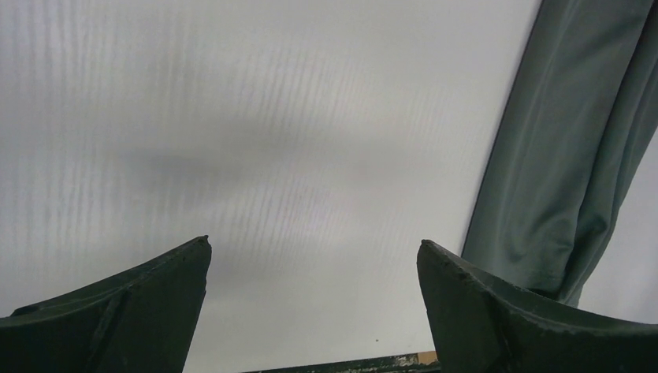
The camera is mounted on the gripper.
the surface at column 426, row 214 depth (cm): 25.1
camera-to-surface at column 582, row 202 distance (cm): 32.3
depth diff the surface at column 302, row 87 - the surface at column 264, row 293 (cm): -2.9
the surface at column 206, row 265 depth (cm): 14.2
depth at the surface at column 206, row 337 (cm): 21.1
